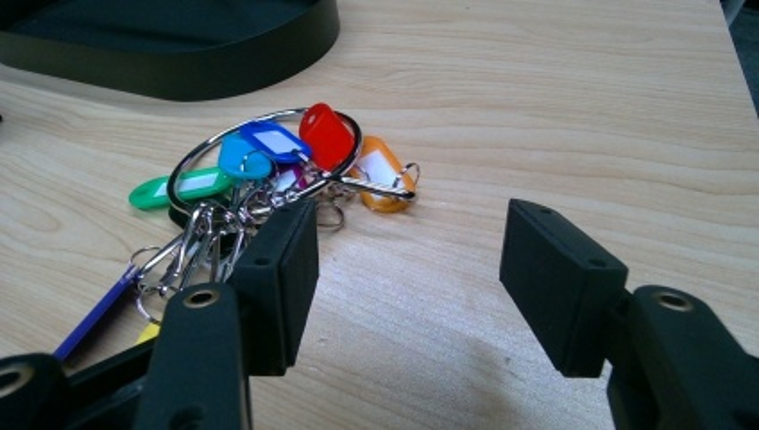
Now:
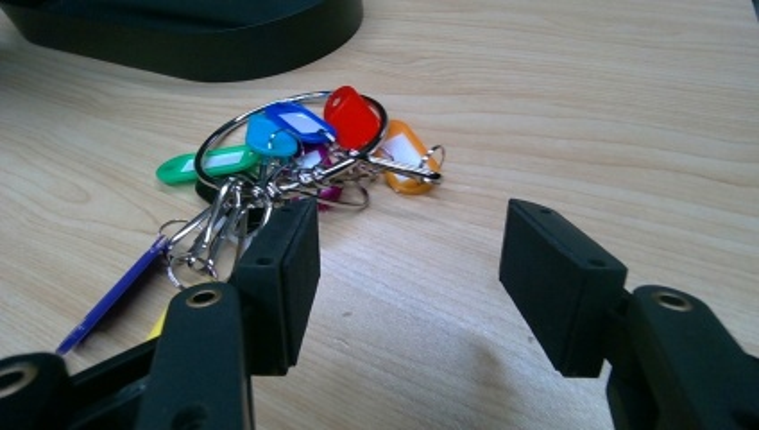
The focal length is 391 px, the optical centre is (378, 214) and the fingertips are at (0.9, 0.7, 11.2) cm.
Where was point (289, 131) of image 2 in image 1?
[262, 152]
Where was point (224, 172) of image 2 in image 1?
[197, 195]
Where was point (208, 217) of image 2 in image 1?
[180, 244]
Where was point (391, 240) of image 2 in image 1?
[367, 262]
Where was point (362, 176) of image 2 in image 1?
[337, 196]
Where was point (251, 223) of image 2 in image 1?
[224, 248]
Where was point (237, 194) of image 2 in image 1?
[208, 220]
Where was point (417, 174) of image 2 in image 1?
[391, 194]
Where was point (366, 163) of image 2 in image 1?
[339, 184]
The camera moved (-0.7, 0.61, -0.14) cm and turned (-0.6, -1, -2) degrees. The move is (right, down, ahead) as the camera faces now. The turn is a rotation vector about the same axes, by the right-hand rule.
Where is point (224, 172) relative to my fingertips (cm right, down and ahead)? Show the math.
Match in image 1: (197, 195)
Lens distortion: small
Corrected for the turn = (197, 195) rotated by (0.6, 1, 2) degrees = (206, 185)
Disparity in x = 206 - 224 = -18 px
Pixels from centre = 206 - 378 = -172 px
Depth = (focal length * move right - pixels from centre * move ahead) / disparity = (391 * (-0.7) - (-172) * (-0.14)) / (-18) = (-273.7 - 24.08) / (-18) = -297.78 / (-18) = 16.5 cm
Right of the camera = (x - centre x) * depth / focal length = (224 - 378) * 16.5 / 391 = -6.5 cm
Down from the camera = (y - centre y) * depth / focal length = (172 - 214) * 16.5 / 391 = -1.8 cm
From the fingertips = (right, down, depth) - fingertips = (-6.5, -1.8, 16.5) - (0.9, 0.7, 11.2) = (-7.4, -2.5, 5.3) cm
Between the fingers? no
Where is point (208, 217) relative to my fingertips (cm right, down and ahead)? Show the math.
Match in image 1: (180, 244)
Lens distortion: small
Corrected for the turn = (180, 244) rotated by (0.6, 1, 2) degrees = (188, 233)
Disparity in x = 188 - 208 = -20 px
Pixels from centre = 188 - 378 = -190 px
Depth = (focal length * move right - pixels from centre * move ahead) / disparity = (391 * (-0.7) - (-190) * (-0.14)) / (-20) = (-273.7 - 26.6) / (-20) = -300.3 / (-20) = 15.0 cm
Right of the camera = (x - centre x) * depth / focal length = (208 - 378) * 15.0 / 391 = -6.5 cm
Down from the camera = (y - centre y) * depth / focal length = (217 - 214) * 15.0 / 391 = 0.1 cm
From the fingertips = (right, down, depth) - fingertips = (-6.5, 0.1, 15.0) - (0.9, 0.7, 11.2) = (-7.4, -0.6, 3.8) cm
Between the fingers? no
